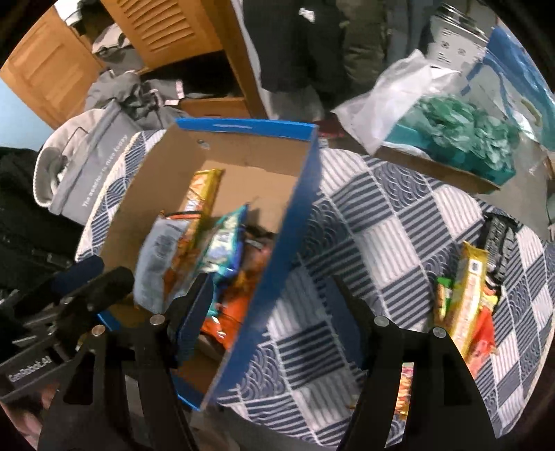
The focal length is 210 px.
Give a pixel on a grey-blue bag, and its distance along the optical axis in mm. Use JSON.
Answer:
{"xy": [156, 256], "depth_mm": 228}

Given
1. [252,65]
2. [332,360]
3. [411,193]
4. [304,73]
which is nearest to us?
[332,360]

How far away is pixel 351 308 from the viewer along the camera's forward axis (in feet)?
0.27

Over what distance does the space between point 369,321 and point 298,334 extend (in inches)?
7.08

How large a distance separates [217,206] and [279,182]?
104 mm

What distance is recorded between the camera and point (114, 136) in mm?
435

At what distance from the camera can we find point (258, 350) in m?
0.24

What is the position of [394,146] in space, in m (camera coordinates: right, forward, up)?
(0.243, 0.341, 0.151)

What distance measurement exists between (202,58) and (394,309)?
105.1 centimetres

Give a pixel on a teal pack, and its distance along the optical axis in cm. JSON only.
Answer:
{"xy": [225, 243], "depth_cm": 24.3}

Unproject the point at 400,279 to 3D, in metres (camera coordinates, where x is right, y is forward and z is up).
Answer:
(0.166, 0.228, -0.069)

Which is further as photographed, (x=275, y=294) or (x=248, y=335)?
(x=275, y=294)

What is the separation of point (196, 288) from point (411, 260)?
0.849 feet

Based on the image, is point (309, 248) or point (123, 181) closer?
point (309, 248)

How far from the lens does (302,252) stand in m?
0.27

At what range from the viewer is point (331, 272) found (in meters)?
0.24

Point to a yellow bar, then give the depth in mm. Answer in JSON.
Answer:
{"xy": [203, 191], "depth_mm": 312}

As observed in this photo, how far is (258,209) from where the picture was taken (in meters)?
0.31

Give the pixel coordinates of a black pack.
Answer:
(500, 239)

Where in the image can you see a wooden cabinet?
(173, 31)

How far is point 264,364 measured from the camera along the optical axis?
0.737 ft

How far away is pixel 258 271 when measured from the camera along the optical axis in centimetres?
22.4
